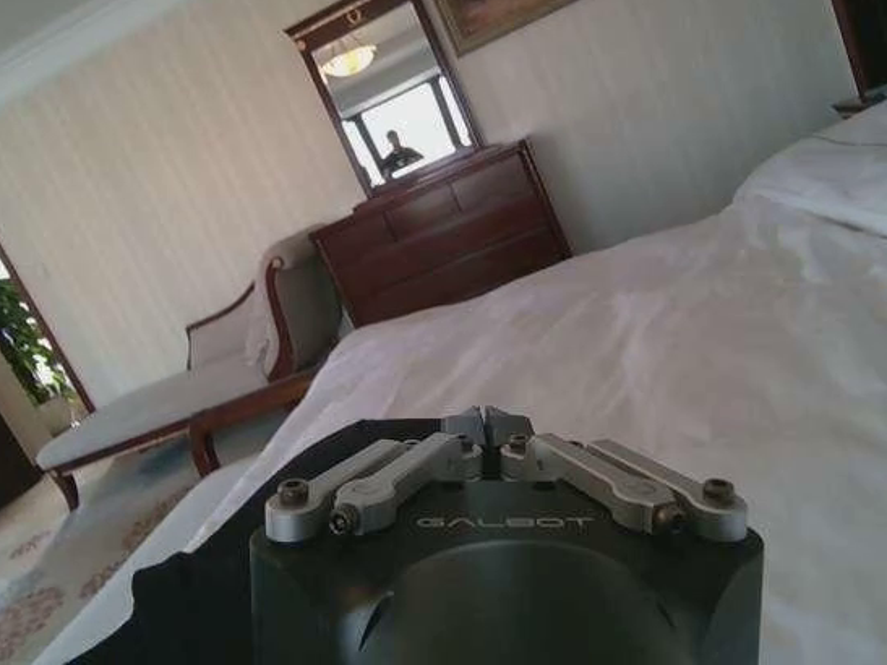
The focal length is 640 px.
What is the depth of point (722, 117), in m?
3.083
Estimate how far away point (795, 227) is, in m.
1.023
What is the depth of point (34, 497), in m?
3.987
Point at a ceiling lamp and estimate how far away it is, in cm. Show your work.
Pixel: (349, 64)
Edges: (325, 73), (375, 53)
Size in the image = sqrt((375 - 325)**2 + (73 - 53)**2) = 54 px
Real size ~ 27.7 cm
Distance = focal length * real size / size in the image = 640 * 27.7 / 54 = 328.3 cm
